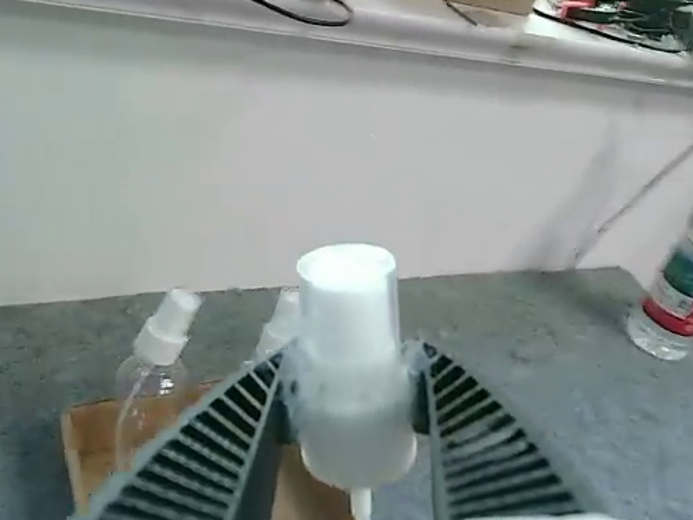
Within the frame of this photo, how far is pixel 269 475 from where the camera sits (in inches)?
4.44

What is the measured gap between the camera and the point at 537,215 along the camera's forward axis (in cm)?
69.2

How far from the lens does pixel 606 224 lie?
76.2cm

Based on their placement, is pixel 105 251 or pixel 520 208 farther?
pixel 520 208

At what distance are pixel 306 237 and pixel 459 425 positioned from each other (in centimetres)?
46.9

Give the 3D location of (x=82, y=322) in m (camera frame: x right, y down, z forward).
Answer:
(-0.207, 0.049, 0.485)

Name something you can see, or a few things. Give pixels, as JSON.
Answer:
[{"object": "labelled water bottle", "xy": [690, 273]}]

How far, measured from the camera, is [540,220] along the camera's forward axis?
699 millimetres

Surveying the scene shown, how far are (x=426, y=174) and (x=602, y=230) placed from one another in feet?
0.953

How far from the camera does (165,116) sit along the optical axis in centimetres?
45.5

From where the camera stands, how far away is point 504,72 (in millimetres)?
571

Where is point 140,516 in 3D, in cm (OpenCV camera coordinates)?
(-2.9, 3.6, 8.6)

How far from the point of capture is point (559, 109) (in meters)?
0.624

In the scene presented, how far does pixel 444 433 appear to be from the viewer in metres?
0.103

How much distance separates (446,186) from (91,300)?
33.9 centimetres

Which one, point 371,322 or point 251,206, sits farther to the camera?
point 251,206

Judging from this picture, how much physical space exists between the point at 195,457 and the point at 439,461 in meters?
0.039

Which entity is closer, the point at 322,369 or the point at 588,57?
the point at 322,369
